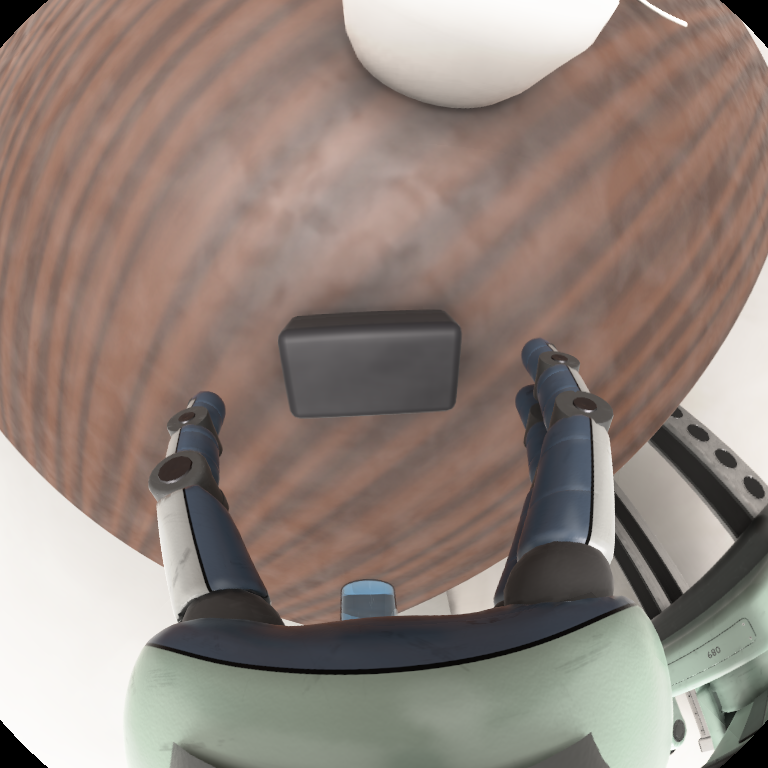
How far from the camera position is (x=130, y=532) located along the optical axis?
0.865ft

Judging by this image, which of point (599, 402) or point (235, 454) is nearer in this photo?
point (599, 402)

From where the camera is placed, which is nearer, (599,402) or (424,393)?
(599,402)

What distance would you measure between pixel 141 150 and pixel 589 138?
27.9 centimetres

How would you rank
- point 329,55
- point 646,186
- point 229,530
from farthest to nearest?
point 646,186, point 329,55, point 229,530

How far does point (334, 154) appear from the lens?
0.127 m

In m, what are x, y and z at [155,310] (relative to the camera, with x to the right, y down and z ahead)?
(-0.146, -0.047, 0.155)

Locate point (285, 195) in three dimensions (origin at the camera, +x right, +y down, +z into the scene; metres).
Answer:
(-0.052, -0.099, 0.135)

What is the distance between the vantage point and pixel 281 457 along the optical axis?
0.695ft

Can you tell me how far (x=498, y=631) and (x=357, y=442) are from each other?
18.6 cm

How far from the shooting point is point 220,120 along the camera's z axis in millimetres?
108

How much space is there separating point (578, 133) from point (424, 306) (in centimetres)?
15.7

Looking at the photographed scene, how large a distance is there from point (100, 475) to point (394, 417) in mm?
319

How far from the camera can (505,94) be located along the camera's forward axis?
9.3 centimetres

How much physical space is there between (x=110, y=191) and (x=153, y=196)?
0.138ft

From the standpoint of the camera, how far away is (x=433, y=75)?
0.082m

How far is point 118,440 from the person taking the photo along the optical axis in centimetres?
19.9

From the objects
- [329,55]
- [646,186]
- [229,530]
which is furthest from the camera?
[646,186]

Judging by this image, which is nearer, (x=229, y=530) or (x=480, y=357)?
(x=229, y=530)

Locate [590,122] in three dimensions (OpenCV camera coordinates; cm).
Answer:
(13.2, -16.7, 11.3)

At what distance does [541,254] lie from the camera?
0.513 ft

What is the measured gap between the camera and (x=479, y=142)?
0.126 m

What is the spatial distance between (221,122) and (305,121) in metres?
0.050
